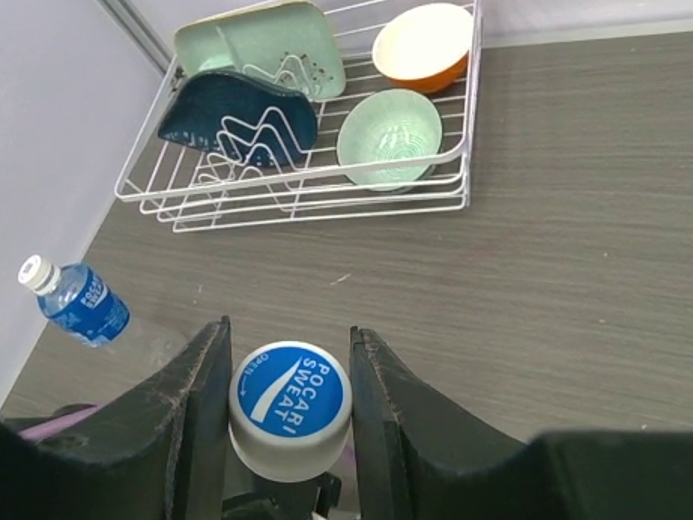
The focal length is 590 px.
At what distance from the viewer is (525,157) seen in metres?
0.61

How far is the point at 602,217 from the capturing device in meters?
0.55

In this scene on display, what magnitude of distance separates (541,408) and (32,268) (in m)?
0.46

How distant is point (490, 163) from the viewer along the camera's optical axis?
2.064ft

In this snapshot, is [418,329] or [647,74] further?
[647,74]

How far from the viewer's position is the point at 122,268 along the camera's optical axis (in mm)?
781

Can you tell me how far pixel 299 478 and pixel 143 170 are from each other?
2.706 ft

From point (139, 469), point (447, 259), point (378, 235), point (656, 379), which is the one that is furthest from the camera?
point (378, 235)

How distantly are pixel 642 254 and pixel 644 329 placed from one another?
69 mm

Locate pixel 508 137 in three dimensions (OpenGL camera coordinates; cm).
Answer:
(17.1, 12.9, -63.7)

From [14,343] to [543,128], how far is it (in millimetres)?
762

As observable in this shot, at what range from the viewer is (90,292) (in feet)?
1.75

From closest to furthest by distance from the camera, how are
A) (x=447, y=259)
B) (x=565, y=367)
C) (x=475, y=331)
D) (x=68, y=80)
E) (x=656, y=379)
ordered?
(x=656, y=379)
(x=565, y=367)
(x=475, y=331)
(x=447, y=259)
(x=68, y=80)

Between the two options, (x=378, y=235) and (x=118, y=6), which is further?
(x=118, y=6)

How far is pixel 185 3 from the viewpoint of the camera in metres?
0.87

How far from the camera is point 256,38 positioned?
727 millimetres

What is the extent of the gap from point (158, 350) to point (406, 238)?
310 mm

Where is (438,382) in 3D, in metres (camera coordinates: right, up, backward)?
(0.081, -0.110, -0.532)

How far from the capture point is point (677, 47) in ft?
2.01

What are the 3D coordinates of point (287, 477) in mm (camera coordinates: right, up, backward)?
(-13, -48, -128)

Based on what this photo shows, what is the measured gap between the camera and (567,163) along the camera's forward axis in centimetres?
59.4

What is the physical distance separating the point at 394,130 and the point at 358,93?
6.04 inches

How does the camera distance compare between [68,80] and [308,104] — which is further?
[68,80]
